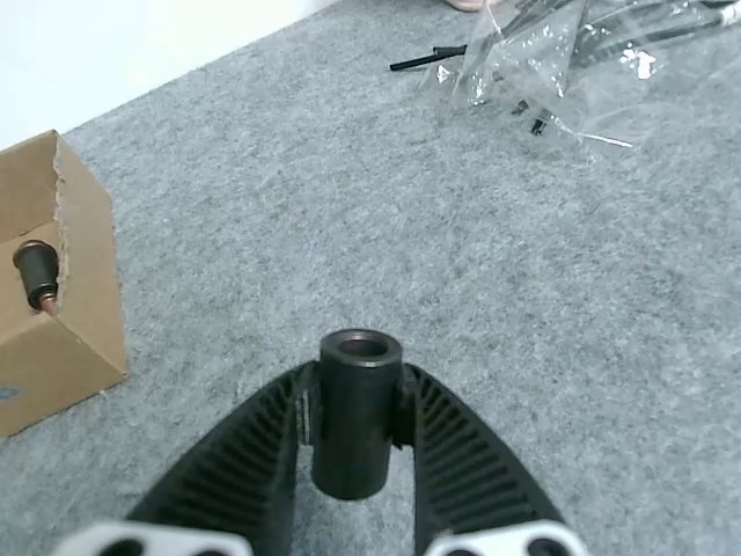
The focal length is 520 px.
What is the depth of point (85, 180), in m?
0.298
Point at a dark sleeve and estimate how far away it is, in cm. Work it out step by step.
Pixel: (356, 428)
Opposite edges: (342, 498), (366, 331)
Apparent size = √((366 - 342)² + (498 - 331)²) = 169 px
Physical size ≈ 4.2 cm
Depth = focal length × physical size / apparent size = 520 × 4.2 / 169 = 12.9 cm
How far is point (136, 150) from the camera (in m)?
0.360
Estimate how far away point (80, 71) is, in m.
0.381
